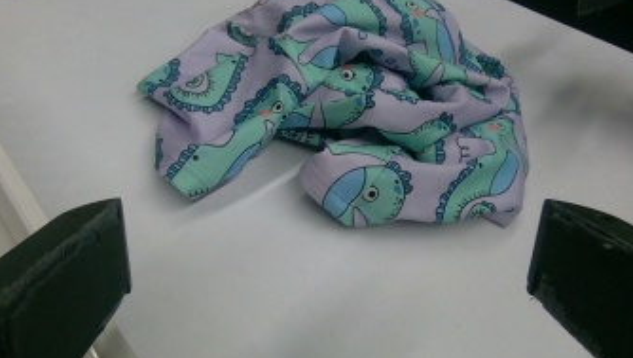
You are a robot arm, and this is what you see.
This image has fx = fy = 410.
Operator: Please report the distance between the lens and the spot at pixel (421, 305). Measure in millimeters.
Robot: 223 mm
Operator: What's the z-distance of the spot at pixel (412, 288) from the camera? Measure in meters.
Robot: 0.229 m
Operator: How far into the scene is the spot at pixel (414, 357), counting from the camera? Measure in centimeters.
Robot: 20.2 cm
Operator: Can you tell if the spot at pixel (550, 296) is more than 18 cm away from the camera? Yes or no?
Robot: no
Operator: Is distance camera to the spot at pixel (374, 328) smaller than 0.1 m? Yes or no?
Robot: no
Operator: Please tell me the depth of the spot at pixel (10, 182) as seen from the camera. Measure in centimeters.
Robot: 11.3 cm
